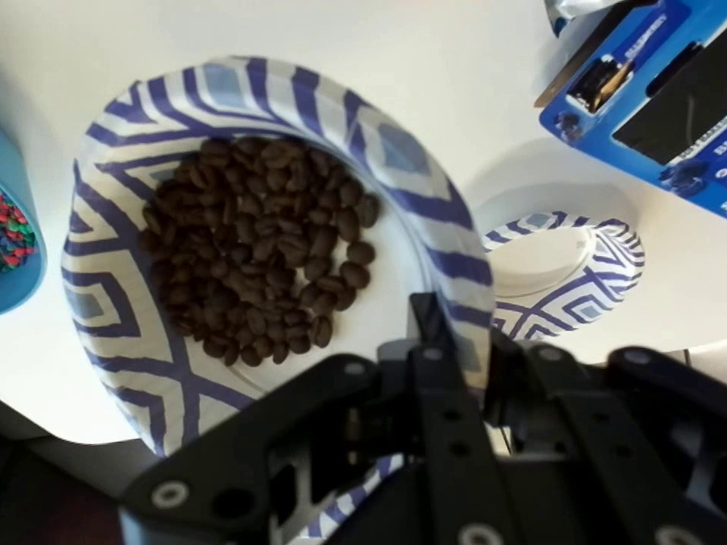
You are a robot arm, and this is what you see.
<question>the camera and the surface at (83, 354) more than 30 cm apart? (Y/N)</question>
<answer>Y</answer>
<question>Determine the distance from the surface at (373, 288) to the surface at (260, 381).</question>
<answer>6 cm</answer>
<question>Depth of the surface at (260, 381) from the viewer?</question>
<answer>20 cm</answer>
<question>Need the closer of the surface at (16, 437) and the surface at (131, 197) to the camera.</question>
<answer>The surface at (131, 197)</answer>
